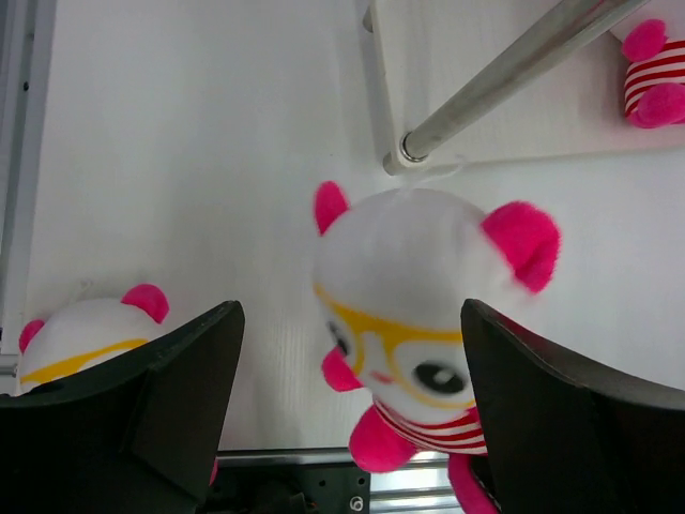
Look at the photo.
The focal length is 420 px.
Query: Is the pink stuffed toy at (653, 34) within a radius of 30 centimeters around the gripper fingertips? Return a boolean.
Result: False
